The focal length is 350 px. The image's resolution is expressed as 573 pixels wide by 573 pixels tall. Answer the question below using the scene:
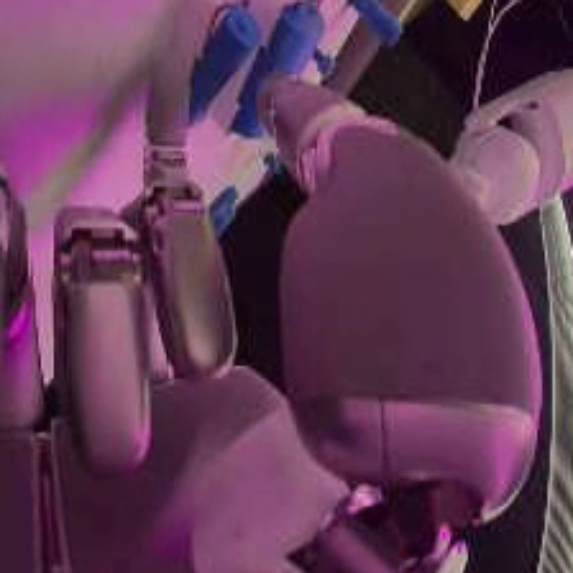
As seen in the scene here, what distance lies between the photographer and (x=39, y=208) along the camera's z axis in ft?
0.34

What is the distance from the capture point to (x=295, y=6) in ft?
0.38

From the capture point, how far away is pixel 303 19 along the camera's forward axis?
0.388 feet

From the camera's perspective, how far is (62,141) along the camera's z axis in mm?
91

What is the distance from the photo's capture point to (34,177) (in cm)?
9.1

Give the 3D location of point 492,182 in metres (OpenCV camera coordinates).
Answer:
(0.204, -0.069, 0.305)

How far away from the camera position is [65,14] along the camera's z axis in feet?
0.19

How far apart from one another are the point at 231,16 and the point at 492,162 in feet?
1.02

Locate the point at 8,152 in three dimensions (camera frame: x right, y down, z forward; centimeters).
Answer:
(-7.9, -2.7, 7.4)

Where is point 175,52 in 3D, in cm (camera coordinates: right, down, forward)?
(-3.8, -6.4, 10.2)

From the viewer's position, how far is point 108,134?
0.11 m

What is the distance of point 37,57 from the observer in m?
0.06

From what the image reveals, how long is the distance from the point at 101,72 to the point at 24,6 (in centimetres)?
3.6

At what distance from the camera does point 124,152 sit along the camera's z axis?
127mm
